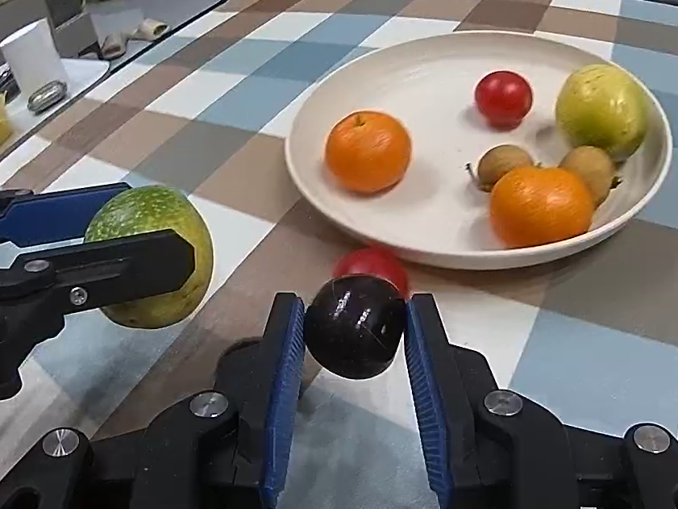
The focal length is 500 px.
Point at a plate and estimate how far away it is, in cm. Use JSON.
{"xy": [434, 219], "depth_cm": 22.1}
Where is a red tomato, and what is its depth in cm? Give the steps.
Position in the image: (505, 96)
Endpoints: (483, 77), (523, 118)
Size in the image = √((523 - 483)² + (118 - 77)²) = 57 px
Actual size ≈ 3.1 cm
Depth = focal length × actual size / size in the image = 500 × 3.1 / 57 = 27.2 cm
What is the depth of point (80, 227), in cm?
16.9
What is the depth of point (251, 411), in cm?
7.7
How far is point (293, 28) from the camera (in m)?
0.46
